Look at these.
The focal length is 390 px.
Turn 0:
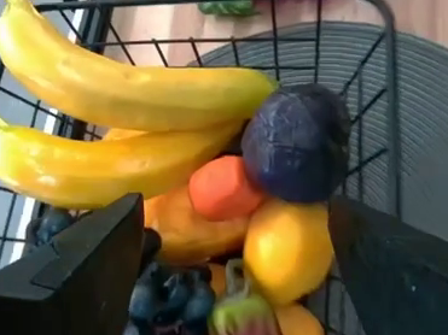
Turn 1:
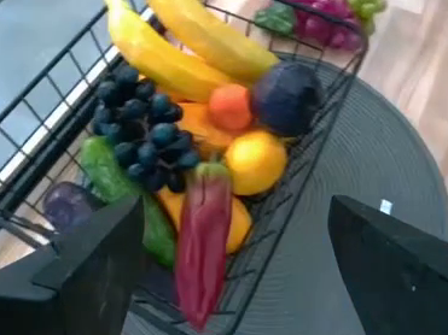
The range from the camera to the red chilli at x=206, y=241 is 294 millimeters.
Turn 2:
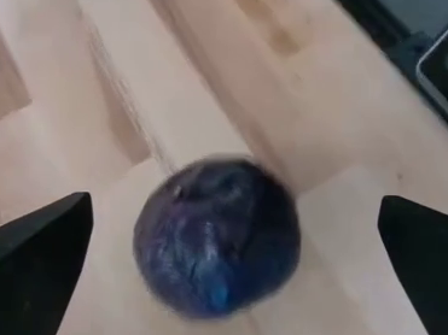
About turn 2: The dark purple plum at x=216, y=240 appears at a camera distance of 133 millimeters.
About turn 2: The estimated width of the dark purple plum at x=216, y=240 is 62 millimeters.
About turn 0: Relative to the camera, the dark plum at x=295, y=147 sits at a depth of 185 millimeters.
